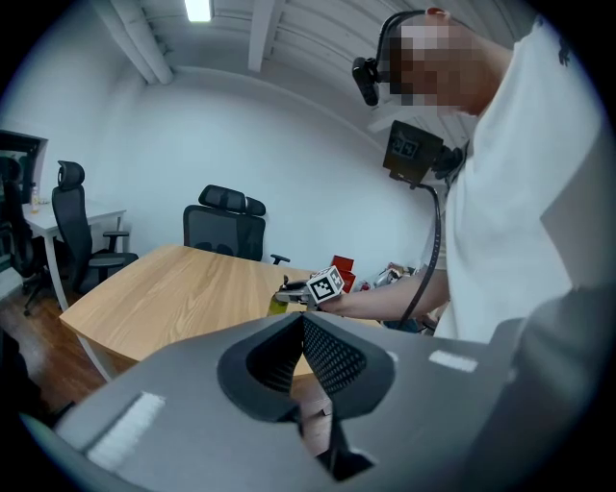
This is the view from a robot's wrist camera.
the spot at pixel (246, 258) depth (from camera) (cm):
124
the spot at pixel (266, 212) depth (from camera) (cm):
143
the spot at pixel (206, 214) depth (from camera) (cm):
85
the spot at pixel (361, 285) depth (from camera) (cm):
212
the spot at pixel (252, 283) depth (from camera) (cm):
62
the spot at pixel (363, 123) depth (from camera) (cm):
139
